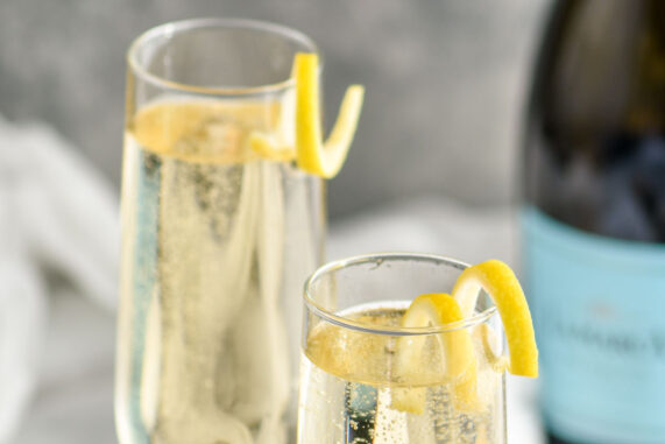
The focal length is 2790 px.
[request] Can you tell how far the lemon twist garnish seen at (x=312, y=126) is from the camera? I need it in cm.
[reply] 69.2 cm
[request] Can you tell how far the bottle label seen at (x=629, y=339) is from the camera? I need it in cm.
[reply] 95.5 cm
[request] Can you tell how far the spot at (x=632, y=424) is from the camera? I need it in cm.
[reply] 97.4 cm
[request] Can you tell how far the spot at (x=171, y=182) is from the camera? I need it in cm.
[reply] 70.3 cm
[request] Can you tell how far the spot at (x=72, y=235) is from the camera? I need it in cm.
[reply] 112.1 cm
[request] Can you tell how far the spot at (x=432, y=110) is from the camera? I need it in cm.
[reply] 120.9 cm
